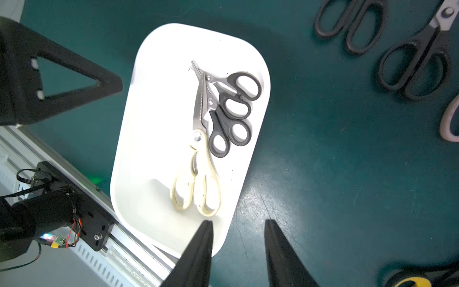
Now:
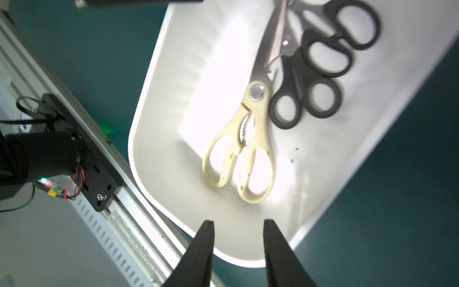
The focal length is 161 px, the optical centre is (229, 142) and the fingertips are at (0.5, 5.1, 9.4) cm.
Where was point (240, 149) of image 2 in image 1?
[194, 177]
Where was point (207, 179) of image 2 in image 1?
[175, 205]
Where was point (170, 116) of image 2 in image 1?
[140, 162]
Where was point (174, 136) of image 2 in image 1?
[146, 176]
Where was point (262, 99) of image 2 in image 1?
[201, 140]
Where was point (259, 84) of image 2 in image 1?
[198, 131]
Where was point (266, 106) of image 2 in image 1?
[206, 144]
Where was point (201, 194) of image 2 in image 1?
[172, 218]
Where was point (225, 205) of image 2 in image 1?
[190, 222]
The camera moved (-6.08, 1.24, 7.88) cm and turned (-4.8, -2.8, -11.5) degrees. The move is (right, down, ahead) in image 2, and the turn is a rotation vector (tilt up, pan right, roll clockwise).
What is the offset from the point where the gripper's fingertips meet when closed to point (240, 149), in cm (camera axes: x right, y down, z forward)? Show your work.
Match in image 1: (194, 177)
Lens distortion: small
Corrected for the turn = (194, 177) rotated by (4.8, 2.8, 11.5) degrees = (198, 156)
Shift in x = 198 - 240 = -42 px
Pixels from centre = 198 - 229 = -31 px
Depth = (focal length · move right - pixels from centre · move ahead) / shift = (161 · (-6.08) - (-31) · 7.88) / (-42) = (-978.88 - (-244.28)) / (-42) = -734.6 / (-42) = 17.5 cm
Right of the camera = (x - centre x) · depth / focal length = (240 - 229) · 17.5 / 161 = 1.2 cm
Down from the camera = (y - centre y) · depth / focal length = (149 - 142) · 17.5 / 161 = 0.8 cm
Offset = (right, down, depth) - fingertips = (1.2, 0.8, 17.5) - (0.5, 5.1, 9.4) = (0.7, -4.3, 8.1) cm
Is that point where the fingertips would close? no
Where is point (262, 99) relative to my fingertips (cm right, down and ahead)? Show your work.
Match in image 1: (201, 140)
Lens distortion: small
Corrected for the turn = (201, 140) rotated by (4.8, 2.8, 11.5) degrees = (211, 122)
Shift in x = 211 - 262 = -51 px
Pixels from centre = 211 - 229 = -18 px
Depth = (focal length · move right - pixels from centre · move ahead) / shift = (161 · (-6.08) - (-18) · 7.88) / (-51) = (-978.88 - (-141.84)) / (-51) = -837.04 / (-51) = 16.4 cm
Right of the camera ≈ 3.3 cm
Down from the camera ≈ -4.1 cm
Offset = (right, down, depth) - fingertips = (3.3, -4.1, 16.4) - (0.5, 5.1, 9.4) = (2.8, -9.2, 7.0) cm
Is that point where the fingertips would close? no
